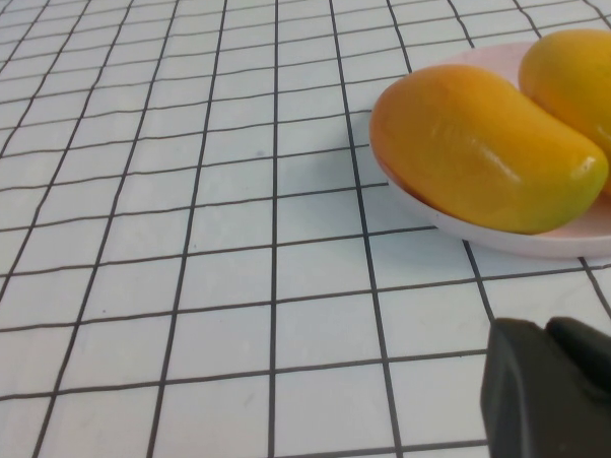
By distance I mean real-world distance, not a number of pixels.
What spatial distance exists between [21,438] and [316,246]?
16.4 centimetres

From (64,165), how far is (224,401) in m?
0.24

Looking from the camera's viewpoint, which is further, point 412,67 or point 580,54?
point 412,67

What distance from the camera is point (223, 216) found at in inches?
14.03

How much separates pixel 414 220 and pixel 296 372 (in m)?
0.11

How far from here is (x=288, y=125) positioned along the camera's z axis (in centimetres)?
41.9

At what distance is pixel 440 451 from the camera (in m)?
0.23

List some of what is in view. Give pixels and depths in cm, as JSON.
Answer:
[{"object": "pink plate", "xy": [506, 237], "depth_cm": 28.2}]

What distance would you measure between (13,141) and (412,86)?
0.31m

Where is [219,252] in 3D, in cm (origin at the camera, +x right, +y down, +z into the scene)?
(-4.7, 1.3, 33.4)

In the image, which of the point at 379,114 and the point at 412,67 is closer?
the point at 379,114

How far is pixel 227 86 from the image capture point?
47.2 cm

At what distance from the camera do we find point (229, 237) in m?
0.34

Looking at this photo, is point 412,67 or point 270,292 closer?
point 270,292

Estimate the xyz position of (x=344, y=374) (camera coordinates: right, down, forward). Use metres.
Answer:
(0.017, 0.063, 0.265)

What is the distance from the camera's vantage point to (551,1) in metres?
0.50

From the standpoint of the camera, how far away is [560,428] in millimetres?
77

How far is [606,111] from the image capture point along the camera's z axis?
0.933 ft
